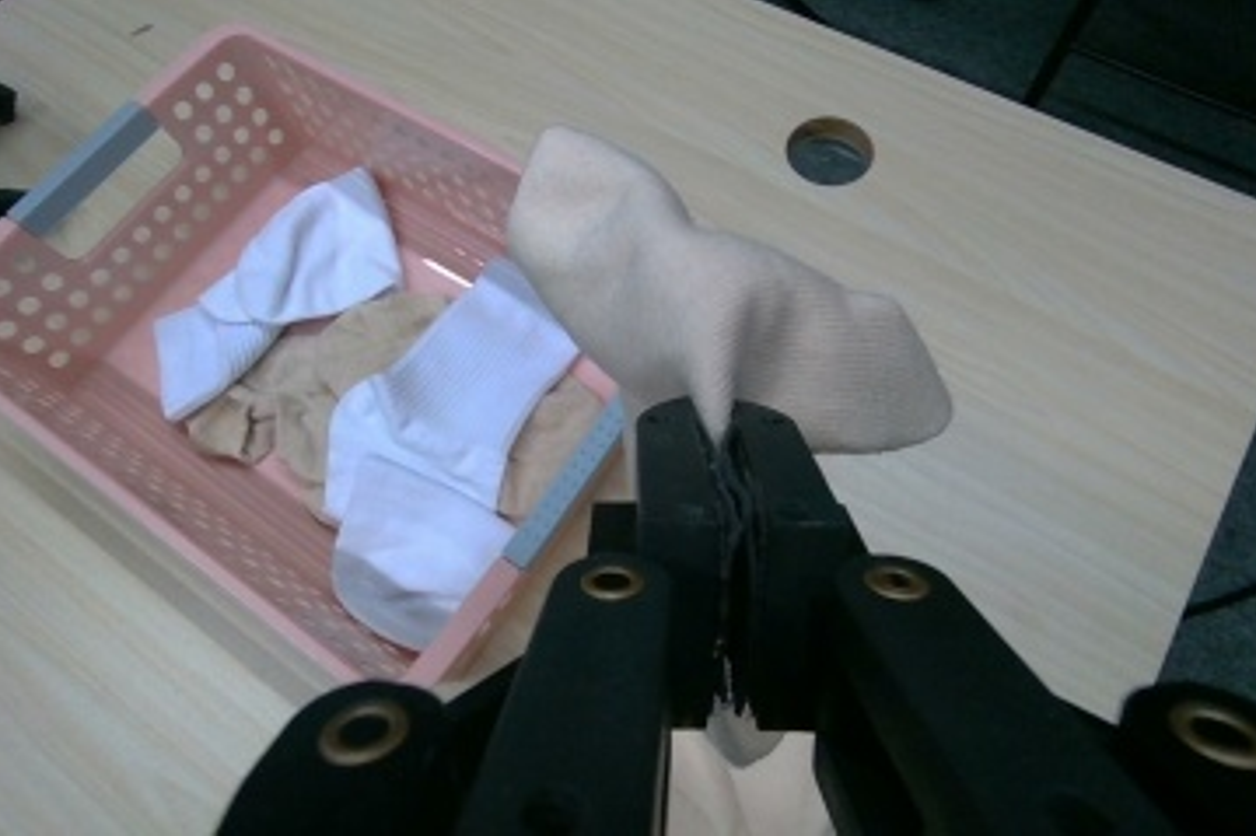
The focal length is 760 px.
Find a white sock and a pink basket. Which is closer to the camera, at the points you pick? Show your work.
White sock: at (316, 264), depth ≈ 40.4 cm
Pink basket: at (33, 320), depth ≈ 36.7 cm
Comparison: 36.7 < 40.4
Closer: pink basket
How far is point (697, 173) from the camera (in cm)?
43.1
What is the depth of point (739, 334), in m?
0.12
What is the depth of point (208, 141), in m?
0.40
